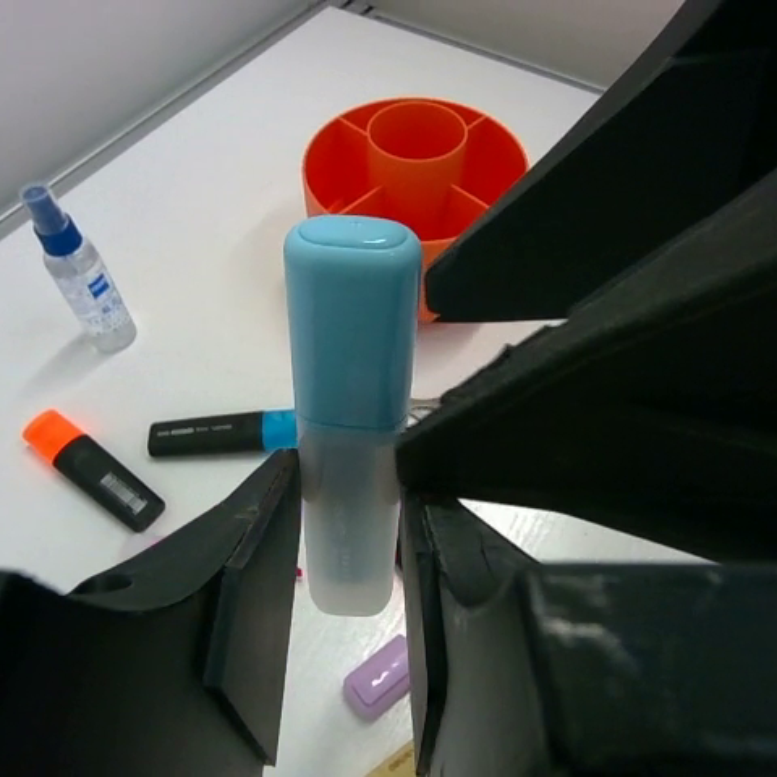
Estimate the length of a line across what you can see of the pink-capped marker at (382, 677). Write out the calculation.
Physical size: about 2.5 cm
Endpoints: (368, 660), (400, 699)
Size in the image = sqrt((400 - 368)^2 + (699 - 660)^2) = 50 px
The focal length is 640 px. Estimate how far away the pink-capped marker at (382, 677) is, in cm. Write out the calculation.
Distance = focal length * physical size / size in the image = 640 * 2.5 / 50 = 32.0 cm
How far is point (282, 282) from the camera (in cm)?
48.1
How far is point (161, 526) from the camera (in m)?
0.37
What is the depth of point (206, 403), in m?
0.42
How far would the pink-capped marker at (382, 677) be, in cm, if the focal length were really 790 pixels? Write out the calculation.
Distance = focal length * physical size / size in the image = 790 * 2.5 / 50 = 39.5 cm
